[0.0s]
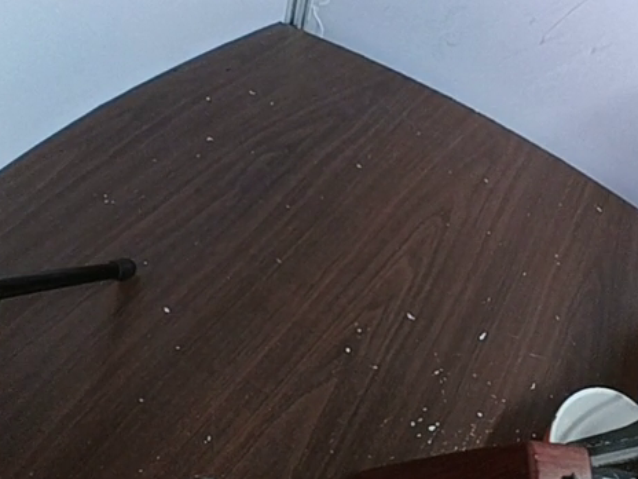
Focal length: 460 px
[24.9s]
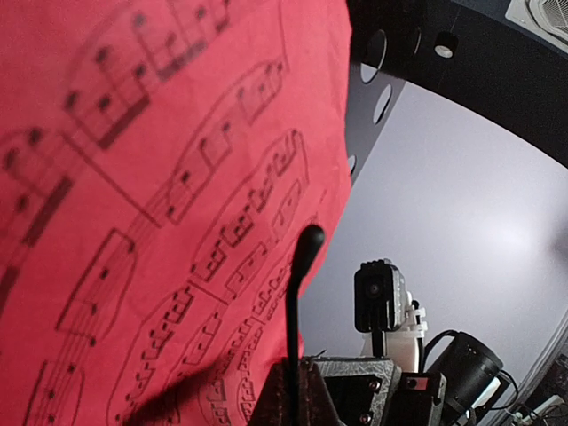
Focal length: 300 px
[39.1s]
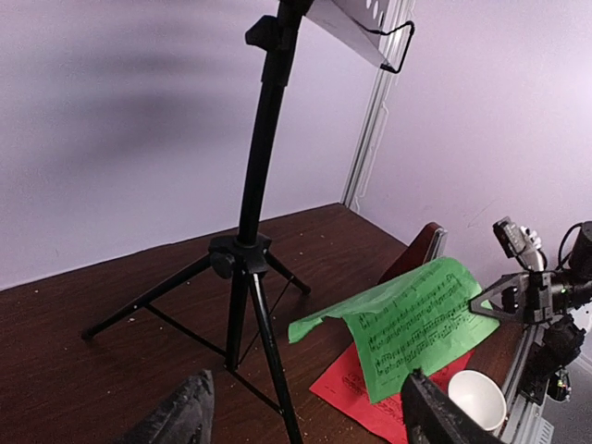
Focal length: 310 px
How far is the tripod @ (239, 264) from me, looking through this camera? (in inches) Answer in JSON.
{"answer_in": 11.4}
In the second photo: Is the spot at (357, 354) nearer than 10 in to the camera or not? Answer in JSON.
{"answer": false}
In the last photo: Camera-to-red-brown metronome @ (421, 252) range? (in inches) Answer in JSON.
{"answer_in": 22.1}
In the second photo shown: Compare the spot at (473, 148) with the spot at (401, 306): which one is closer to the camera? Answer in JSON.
{"answer": "spot at (401, 306)"}
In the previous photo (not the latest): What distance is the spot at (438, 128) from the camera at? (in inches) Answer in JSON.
{"answer_in": 24.2}
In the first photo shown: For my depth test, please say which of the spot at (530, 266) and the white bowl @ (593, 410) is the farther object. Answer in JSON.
{"answer": "spot at (530, 266)"}
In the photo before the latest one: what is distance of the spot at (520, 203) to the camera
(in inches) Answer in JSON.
{"answer_in": 21.5}
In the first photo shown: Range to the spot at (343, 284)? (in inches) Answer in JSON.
{"answer_in": 15.9}
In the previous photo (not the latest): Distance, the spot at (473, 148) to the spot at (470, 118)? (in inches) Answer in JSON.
{"answer_in": 2.9}
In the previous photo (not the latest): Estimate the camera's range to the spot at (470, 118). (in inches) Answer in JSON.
{"answer_in": 23.2}
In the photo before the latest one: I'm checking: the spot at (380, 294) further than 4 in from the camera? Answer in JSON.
{"answer": true}
